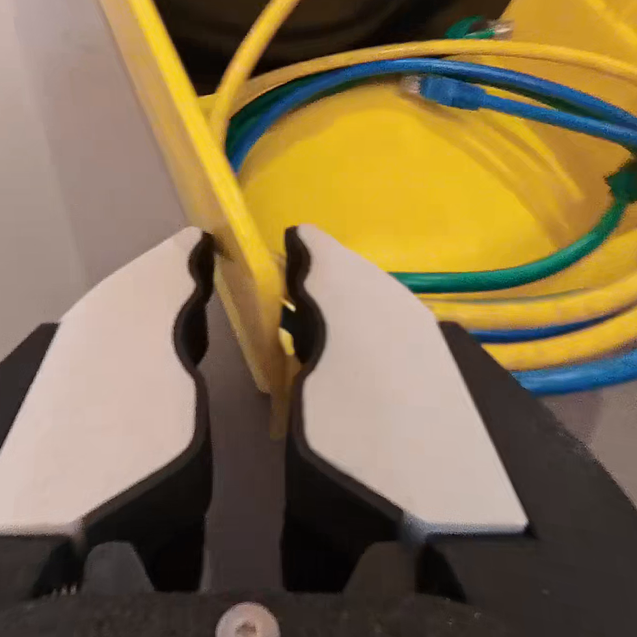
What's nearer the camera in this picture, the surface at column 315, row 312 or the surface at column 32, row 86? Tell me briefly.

The surface at column 315, row 312 is nearer.

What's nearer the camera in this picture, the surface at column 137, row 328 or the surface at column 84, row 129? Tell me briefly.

The surface at column 137, row 328 is nearer.

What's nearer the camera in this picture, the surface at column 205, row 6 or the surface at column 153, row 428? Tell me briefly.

The surface at column 153, row 428 is nearer.

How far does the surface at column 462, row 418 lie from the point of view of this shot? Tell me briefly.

It's 3.2 inches away.

